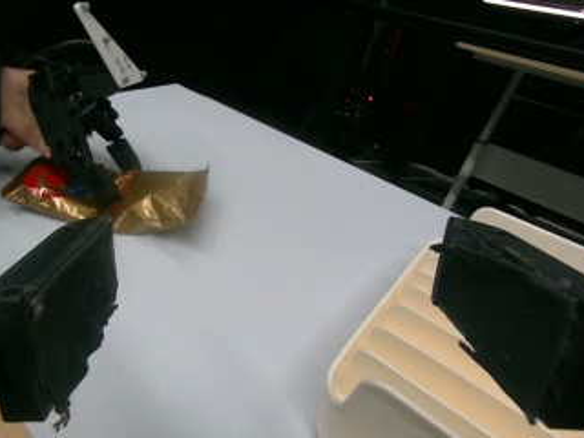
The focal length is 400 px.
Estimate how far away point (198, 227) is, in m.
0.397
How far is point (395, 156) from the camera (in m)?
2.132
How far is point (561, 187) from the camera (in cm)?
147.6
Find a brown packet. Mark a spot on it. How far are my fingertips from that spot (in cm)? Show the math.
Where the fingertips would meet: pixel (266, 241), depth ≈ 11.2 cm
Brown packet: pixel (156, 208), depth ≈ 36.3 cm
Forward = object depth - fingertip depth = 36.3 - 11.2 = 25.1 cm
Right of the fingertips ≈ -8.1 cm
Down from the fingertips ≈ -1.5 cm
Total distance = √(forward² + right² + down²) = √(25.1² + (-8.1)² + (-1.5)²) = 26.4 cm
